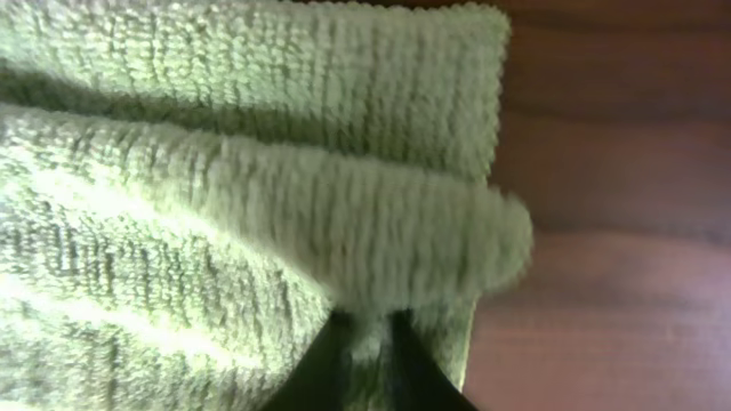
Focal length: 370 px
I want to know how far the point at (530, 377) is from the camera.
Approx. 4.2 inches
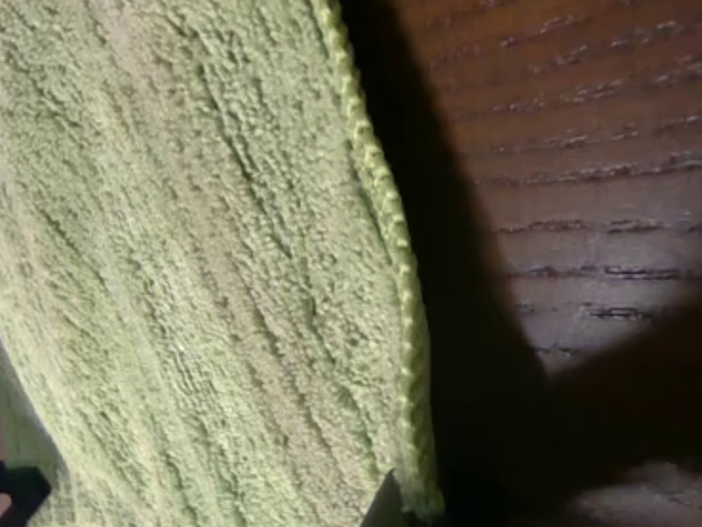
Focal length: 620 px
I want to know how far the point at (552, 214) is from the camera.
Approx. 2.5 inches
